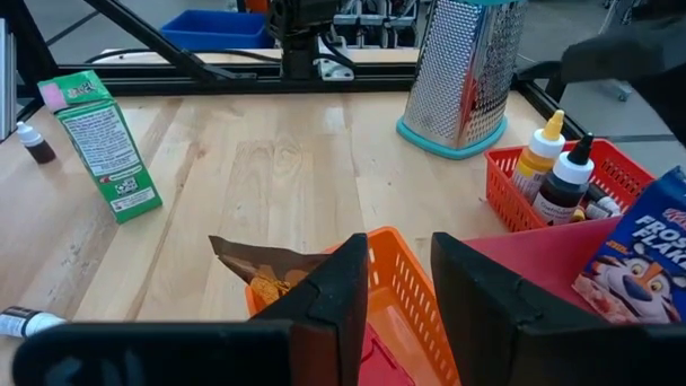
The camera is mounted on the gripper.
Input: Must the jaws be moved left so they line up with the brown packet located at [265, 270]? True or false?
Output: True.
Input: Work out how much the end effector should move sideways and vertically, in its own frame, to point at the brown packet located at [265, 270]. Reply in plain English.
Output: It's 0.061 metres to the left and 0.053 metres down.
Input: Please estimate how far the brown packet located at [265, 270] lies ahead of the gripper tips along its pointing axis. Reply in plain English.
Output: About 0.067 metres.
